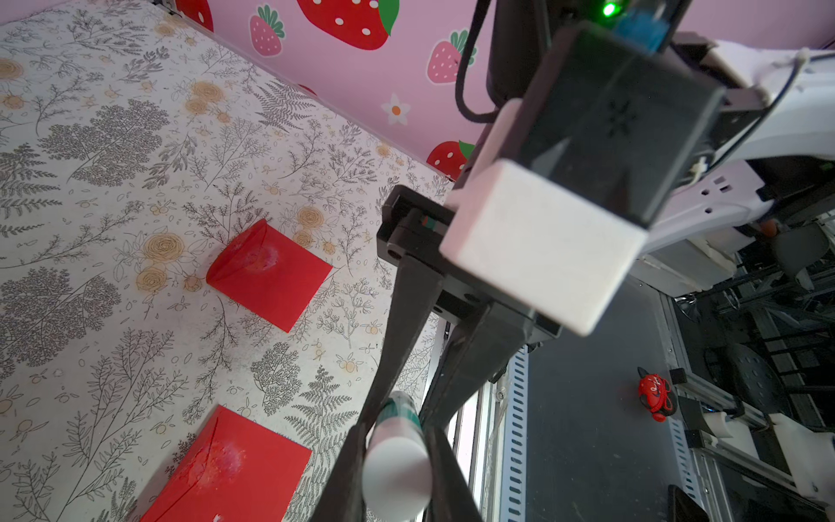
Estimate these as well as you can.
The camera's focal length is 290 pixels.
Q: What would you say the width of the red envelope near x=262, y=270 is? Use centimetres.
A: It's about 12.3 cm across.
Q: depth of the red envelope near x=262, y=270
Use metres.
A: Roughly 0.379 m from the viewpoint.
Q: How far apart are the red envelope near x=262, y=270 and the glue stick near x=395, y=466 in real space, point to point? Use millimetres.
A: I'd say 358 mm.
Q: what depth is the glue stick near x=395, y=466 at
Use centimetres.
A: 7.6 cm or so.
